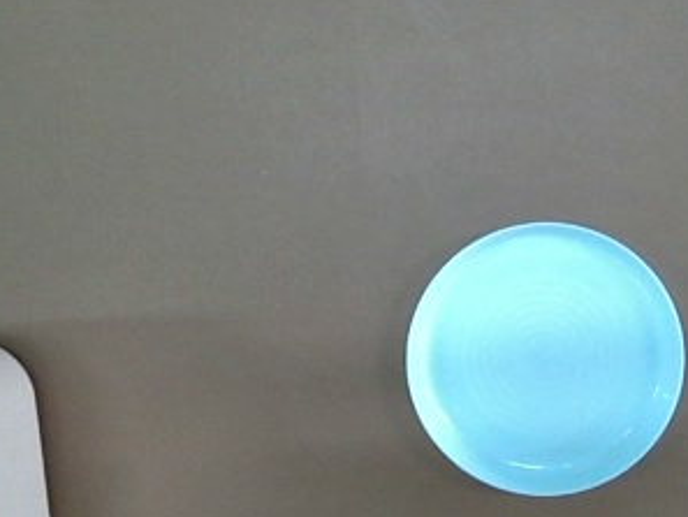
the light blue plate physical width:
184 mm
